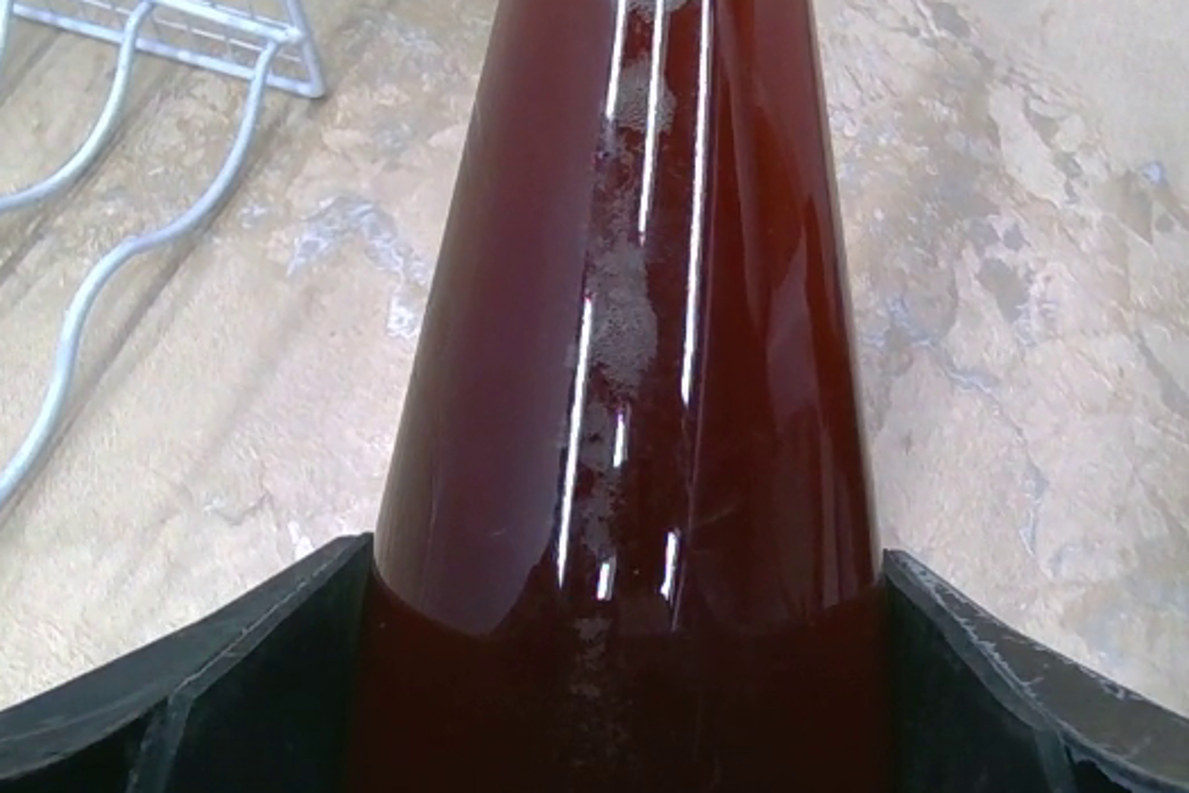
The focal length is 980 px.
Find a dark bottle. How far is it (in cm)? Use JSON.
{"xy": [619, 764], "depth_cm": 10.1}
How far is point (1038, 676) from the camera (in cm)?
9.3
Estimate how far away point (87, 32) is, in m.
0.31
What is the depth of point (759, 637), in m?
0.11
